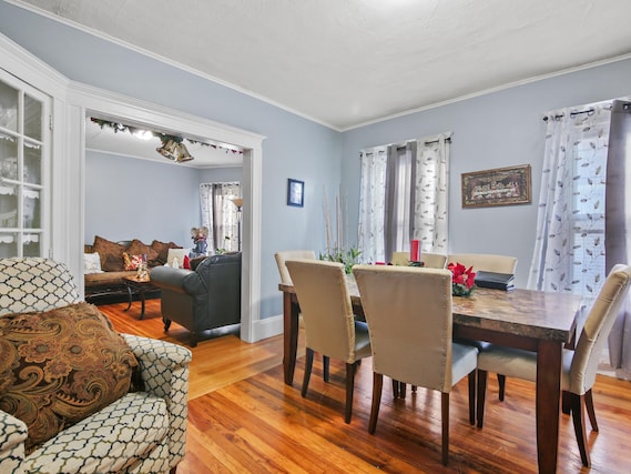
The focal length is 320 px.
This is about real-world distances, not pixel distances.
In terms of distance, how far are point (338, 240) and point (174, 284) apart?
6.74ft

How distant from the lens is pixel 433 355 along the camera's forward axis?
1593 mm

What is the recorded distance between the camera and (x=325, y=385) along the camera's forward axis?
7.94 feet

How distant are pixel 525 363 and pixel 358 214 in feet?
9.19

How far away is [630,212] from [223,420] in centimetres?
328

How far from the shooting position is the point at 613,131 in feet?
8.32

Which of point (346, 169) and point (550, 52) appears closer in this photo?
point (550, 52)

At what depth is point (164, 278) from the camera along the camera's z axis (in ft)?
11.6

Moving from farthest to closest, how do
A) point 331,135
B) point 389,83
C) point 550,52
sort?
1. point 331,135
2. point 389,83
3. point 550,52

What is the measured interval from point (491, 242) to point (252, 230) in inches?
94.4

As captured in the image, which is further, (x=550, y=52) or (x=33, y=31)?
(x=550, y=52)

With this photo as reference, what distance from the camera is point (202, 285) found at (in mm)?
3263

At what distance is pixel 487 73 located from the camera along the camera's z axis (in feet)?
9.46

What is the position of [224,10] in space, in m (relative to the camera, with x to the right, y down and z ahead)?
(-0.58, -1.44, 2.06)

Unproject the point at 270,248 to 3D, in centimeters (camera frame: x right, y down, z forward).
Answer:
(-50, 12, 357)

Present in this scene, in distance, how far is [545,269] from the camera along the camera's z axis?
2826 mm

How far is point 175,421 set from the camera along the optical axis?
1.34 meters

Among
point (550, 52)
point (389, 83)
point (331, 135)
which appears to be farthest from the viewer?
point (331, 135)

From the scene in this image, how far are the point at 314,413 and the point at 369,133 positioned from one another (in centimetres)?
332

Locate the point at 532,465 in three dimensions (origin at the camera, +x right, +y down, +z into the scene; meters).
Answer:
(1.06, 1.12, 1.59)

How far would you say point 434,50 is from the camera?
250cm

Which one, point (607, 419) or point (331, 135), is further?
point (331, 135)

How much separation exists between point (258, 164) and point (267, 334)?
1823mm
